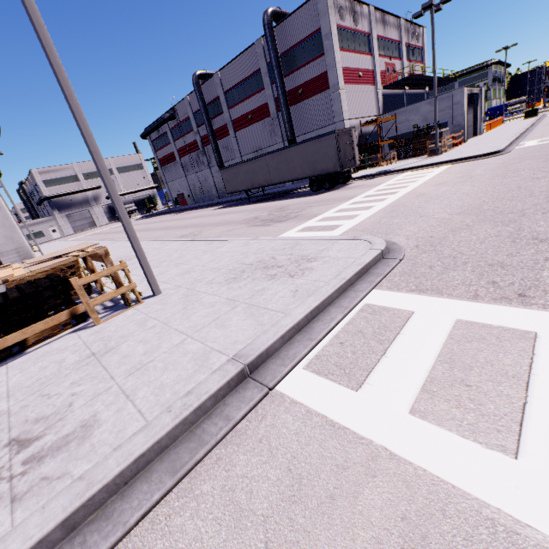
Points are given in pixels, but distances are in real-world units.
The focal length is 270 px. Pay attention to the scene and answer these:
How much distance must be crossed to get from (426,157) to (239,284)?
26145mm

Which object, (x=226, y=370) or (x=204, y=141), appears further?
(x=204, y=141)

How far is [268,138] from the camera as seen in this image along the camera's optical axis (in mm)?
33375

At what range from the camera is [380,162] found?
2623cm

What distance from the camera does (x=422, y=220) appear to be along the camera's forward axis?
859 centimetres

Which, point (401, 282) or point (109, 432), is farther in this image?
point (401, 282)

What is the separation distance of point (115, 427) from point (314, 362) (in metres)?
2.57

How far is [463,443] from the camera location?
241 centimetres

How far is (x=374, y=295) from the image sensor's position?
16.7ft

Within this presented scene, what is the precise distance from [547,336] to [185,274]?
8073mm

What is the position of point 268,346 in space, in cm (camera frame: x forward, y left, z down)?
(399, 9, 104)

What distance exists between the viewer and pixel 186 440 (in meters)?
3.06

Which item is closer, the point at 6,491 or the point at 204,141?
the point at 6,491

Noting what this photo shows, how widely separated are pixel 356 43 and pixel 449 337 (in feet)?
111

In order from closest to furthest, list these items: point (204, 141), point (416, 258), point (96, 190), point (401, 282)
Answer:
point (401, 282) < point (416, 258) < point (204, 141) < point (96, 190)

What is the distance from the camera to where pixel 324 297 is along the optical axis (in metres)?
4.91

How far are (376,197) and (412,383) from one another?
40.9 feet

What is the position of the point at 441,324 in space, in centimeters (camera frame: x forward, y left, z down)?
(390, -237, 71)

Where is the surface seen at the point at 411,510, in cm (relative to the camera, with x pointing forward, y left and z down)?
(206, -103, 178)

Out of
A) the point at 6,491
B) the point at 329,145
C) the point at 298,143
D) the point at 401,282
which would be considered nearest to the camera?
the point at 6,491

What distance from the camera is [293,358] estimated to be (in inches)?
154

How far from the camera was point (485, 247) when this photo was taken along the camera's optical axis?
5781 millimetres

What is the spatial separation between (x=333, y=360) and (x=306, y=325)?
3.02ft
